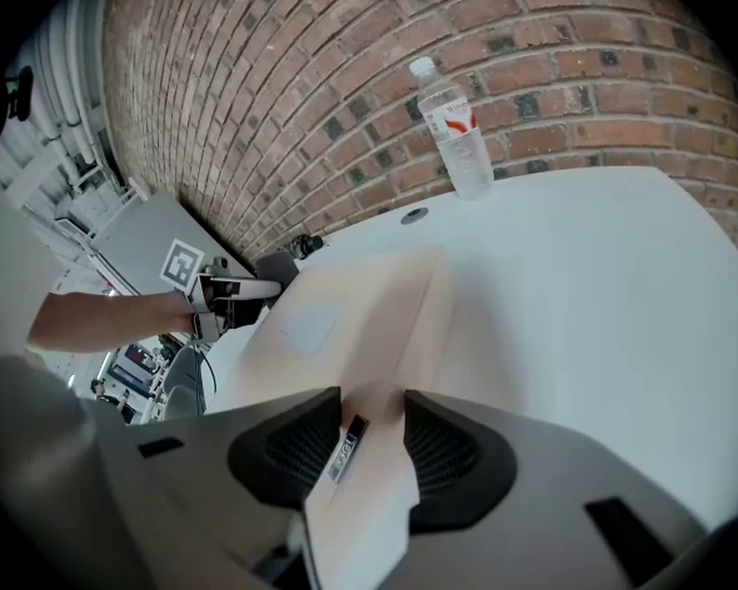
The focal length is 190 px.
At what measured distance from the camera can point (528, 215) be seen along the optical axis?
189 millimetres

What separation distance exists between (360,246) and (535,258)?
313mm

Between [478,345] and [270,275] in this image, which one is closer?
[478,345]

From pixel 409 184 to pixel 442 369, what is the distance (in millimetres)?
393

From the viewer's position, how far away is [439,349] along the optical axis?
0.147 meters

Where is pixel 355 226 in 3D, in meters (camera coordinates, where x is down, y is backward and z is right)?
(-0.190, -0.508, -0.037)

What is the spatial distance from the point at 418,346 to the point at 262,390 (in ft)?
0.424

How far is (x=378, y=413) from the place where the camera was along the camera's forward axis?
10.2 cm

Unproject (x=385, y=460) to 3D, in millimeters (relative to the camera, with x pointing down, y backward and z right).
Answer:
(111, -102, 11)

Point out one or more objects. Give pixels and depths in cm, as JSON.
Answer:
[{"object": "board", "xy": [344, 316], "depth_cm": 13.8}]

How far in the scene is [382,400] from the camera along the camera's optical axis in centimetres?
9.9

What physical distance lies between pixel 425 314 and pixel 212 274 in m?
0.303

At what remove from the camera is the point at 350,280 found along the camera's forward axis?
154 mm

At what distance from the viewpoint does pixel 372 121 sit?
0.300 metres

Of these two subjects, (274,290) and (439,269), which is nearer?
(439,269)

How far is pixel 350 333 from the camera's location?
128mm

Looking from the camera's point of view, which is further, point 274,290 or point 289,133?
point 289,133

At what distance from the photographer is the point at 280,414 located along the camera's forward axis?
0.064m
